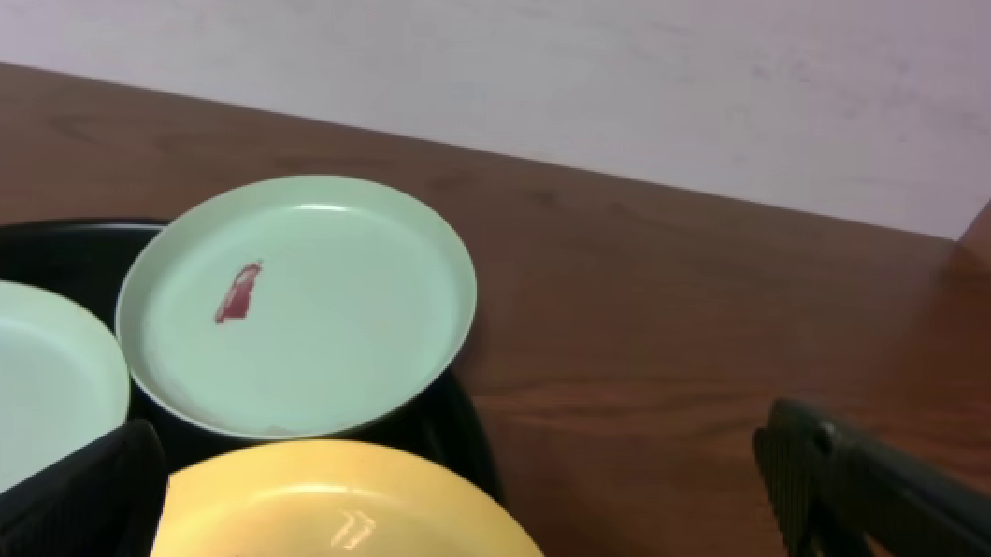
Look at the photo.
In the end effector frame, the vertical misalignment between the approach axis and the yellow plate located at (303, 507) is 0.127 metres down.
The off-center distance of the tray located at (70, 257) from the gripper centerline is 0.213 metres left.
Along the gripper's pointing direction, the tray lies ahead of the fingertips by 0.231 metres.
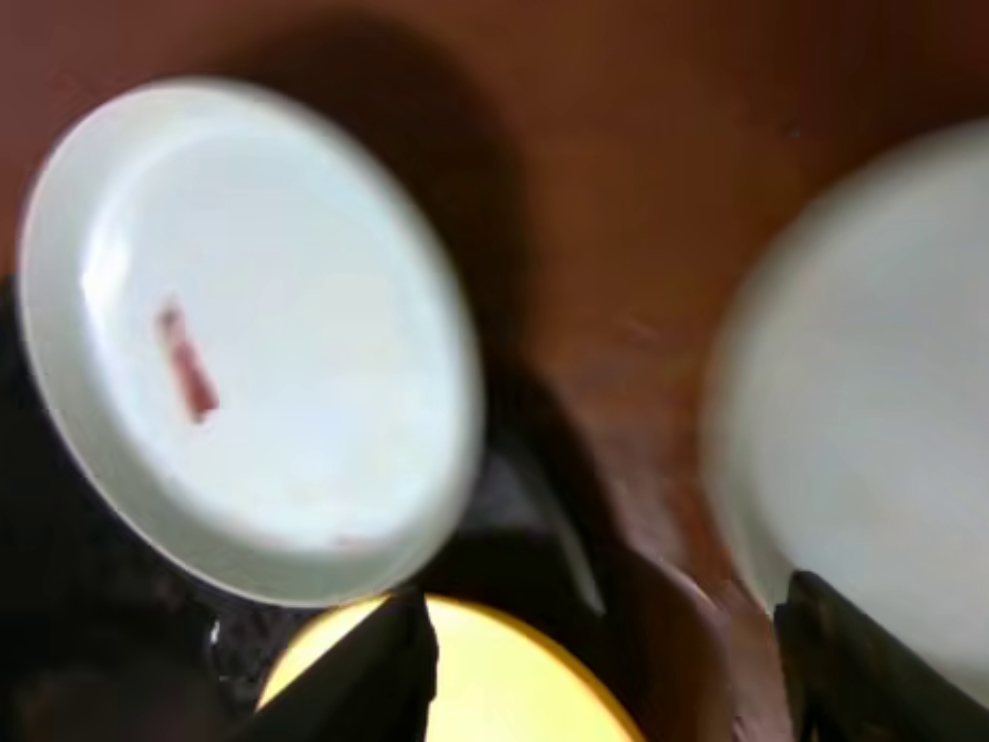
The off-center distance of the plate located at (246, 329) from the gripper centerline is 0.135 metres left.
Along the gripper's pointing direction, the plate located at (246, 329) lies ahead of the fingertips by 0.181 metres.
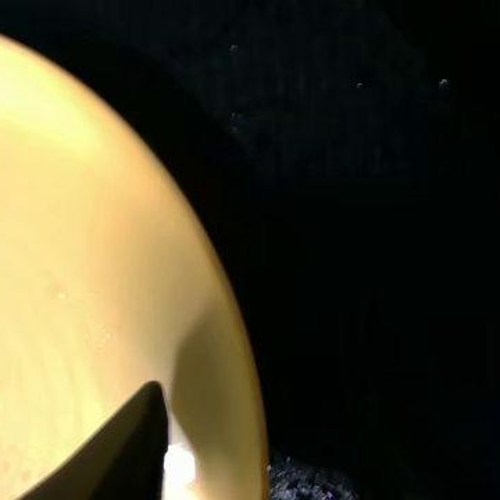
The off-center distance of the yellow plate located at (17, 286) from the gripper centerline is 0.059 metres left.
Along the gripper's pointing direction, the yellow plate lies ahead of the fingertips by 0.029 metres.
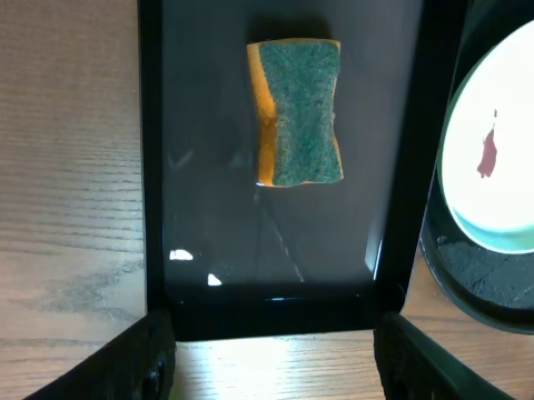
The off-center distance of the sponge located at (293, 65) from the gripper centerline is 0.011 metres right.
Along the gripper's pointing direction, the sponge lies ahead of the fingertips by 0.157 metres.
